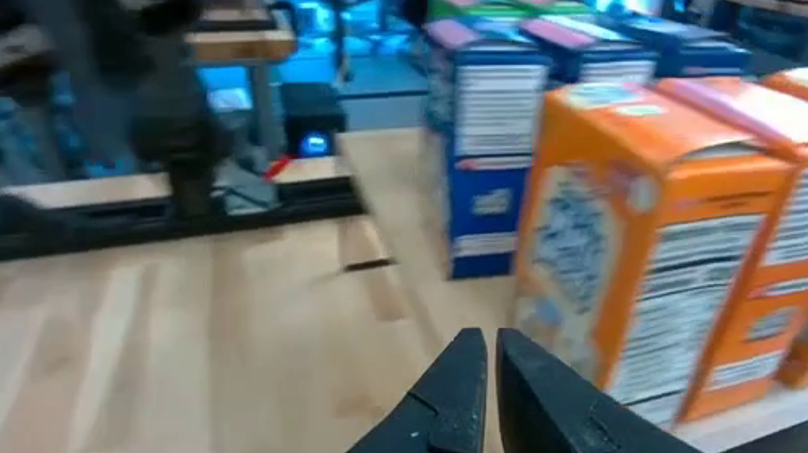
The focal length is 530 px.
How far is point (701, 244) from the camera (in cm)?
15.5
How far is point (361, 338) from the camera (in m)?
0.472
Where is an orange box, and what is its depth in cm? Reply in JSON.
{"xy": [654, 189], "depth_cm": 14.1}
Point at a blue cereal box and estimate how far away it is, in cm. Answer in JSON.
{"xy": [698, 51], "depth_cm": 26.5}
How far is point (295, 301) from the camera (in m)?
0.513
